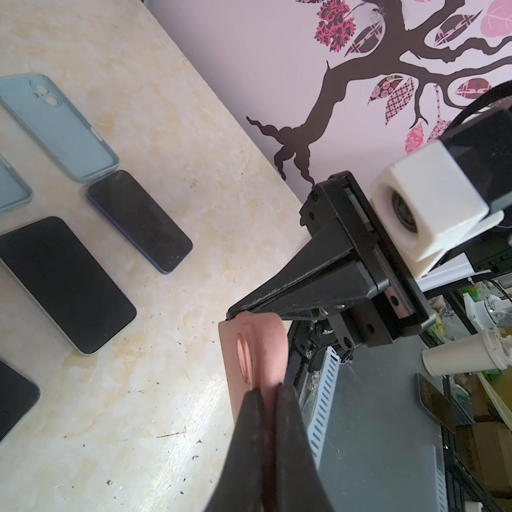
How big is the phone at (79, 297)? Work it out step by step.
Physical size ~ 14.5 cm
Endpoints: (21, 227), (112, 336)
Size in pixels = sqrt((112 - 21)**2 + (336 - 227)**2) = 142 px
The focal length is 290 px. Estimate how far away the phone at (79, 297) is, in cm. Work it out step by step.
Distance from the camera = focal length * physical size / size in pixels = 290 * 14.5 / 142 = 29.6 cm
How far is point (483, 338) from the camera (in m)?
0.734
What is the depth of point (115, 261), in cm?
36.1
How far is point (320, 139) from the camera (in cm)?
73.1
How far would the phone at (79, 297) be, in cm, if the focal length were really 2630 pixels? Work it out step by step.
Distance from the camera = focal length * physical size / size in pixels = 2630 * 14.5 / 142 = 268.6 cm
